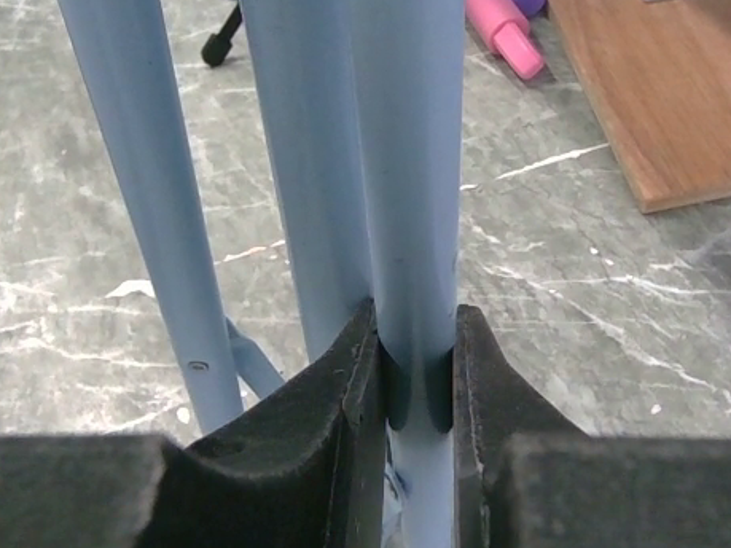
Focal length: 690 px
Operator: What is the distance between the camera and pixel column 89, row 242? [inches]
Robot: Close to 16.6 in.
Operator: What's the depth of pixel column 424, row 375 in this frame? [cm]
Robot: Somewhere near 11.7 cm.
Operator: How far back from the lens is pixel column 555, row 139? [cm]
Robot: Around 41.8 cm.
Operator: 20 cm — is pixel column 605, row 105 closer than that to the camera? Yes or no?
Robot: no
